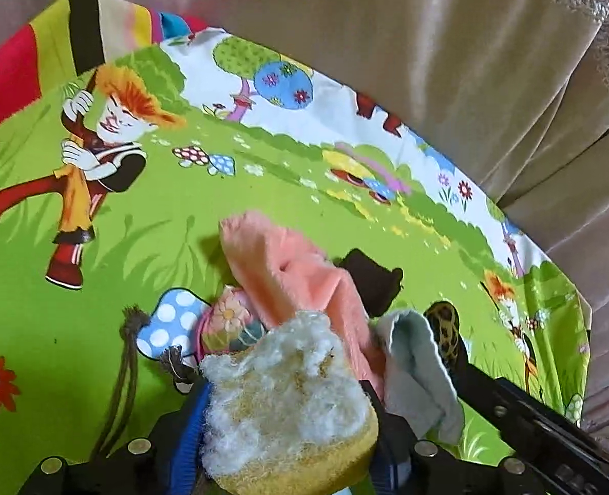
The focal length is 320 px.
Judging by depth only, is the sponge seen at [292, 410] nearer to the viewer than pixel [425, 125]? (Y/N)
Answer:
Y.
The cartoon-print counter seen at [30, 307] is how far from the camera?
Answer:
The depth of the cartoon-print counter seen at [30, 307] is 5.0 inches.
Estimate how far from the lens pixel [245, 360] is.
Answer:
By my estimate, pixel [245, 360] is 4.1 inches from the camera.
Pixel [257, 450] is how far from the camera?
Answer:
Pixel [257, 450] is at a depth of 3.1 inches.
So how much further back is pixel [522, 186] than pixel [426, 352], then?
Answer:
Along the optical axis, pixel [522, 186] is offset behind pixel [426, 352] by 16.2 inches.
